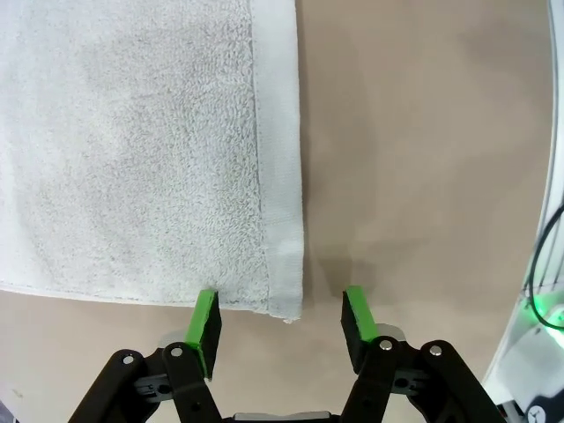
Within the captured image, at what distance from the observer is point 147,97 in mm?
124

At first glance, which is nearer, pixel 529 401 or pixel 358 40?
pixel 358 40

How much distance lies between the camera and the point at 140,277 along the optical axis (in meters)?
0.160

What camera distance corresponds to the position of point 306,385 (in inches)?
7.29

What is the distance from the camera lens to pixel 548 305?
30.5 cm

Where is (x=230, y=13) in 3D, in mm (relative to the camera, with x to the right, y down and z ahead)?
(-20, -82, 110)

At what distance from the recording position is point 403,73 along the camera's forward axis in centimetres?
11.5

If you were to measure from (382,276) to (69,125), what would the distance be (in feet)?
0.568

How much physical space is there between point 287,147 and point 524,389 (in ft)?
1.421

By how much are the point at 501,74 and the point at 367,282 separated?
120mm

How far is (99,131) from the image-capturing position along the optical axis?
131 mm

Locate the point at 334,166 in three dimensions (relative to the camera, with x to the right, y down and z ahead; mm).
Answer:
(22, -21, 132)

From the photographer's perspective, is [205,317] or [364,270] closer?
[205,317]

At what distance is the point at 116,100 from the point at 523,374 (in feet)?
1.652

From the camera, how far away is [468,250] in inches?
5.63

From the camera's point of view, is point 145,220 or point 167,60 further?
point 145,220

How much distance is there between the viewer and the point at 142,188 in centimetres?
14.0
